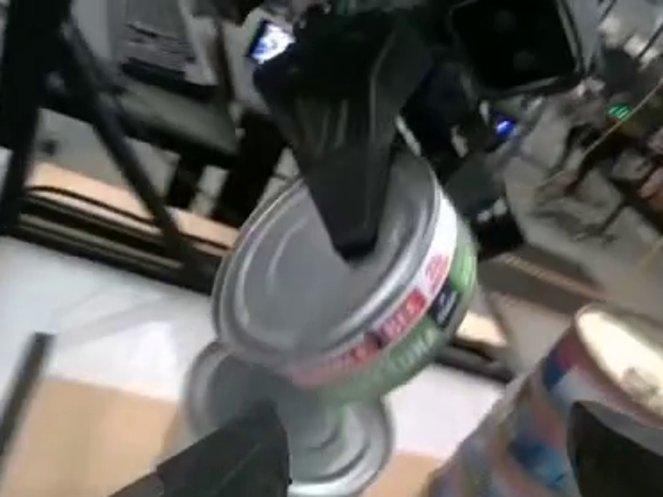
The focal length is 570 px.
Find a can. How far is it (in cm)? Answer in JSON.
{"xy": [335, 321], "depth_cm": 16.2}
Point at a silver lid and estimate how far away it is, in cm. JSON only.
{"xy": [296, 300], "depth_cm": 17.7}
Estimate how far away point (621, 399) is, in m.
0.281
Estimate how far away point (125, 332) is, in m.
0.618
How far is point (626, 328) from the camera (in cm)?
34.0
